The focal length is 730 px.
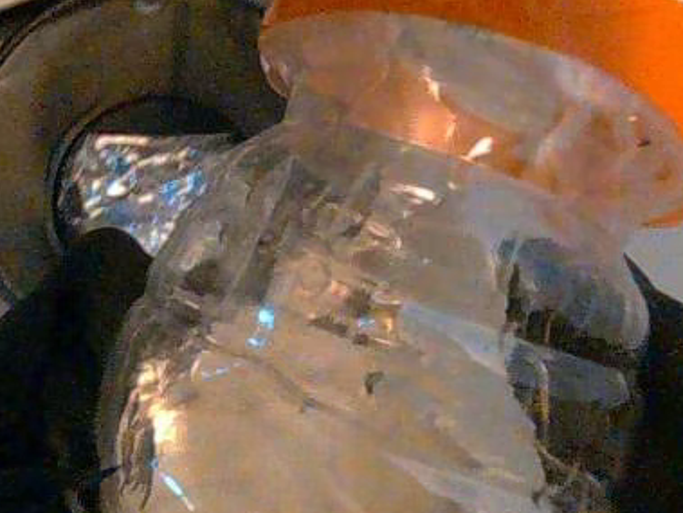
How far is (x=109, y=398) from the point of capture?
0.073 meters

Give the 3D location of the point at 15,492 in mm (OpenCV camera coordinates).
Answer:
(-28, 21, 62)

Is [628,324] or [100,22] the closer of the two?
[628,324]

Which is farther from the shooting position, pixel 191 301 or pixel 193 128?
pixel 193 128

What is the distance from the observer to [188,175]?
0.625 meters

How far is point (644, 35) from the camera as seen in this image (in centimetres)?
6.6

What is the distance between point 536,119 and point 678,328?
1.01 inches

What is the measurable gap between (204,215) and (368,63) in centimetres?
2.4

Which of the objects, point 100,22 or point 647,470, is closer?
point 647,470

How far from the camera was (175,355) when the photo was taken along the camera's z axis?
7.3 cm

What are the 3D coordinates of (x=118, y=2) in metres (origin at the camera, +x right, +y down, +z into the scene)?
(-0.164, -0.187, 0.509)

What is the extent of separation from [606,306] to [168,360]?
0.142ft

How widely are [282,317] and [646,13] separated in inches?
1.72

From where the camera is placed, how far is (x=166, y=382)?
0.237 feet

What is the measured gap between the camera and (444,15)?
0.067 m

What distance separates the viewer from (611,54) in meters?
0.066

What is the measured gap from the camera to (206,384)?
0.235 ft
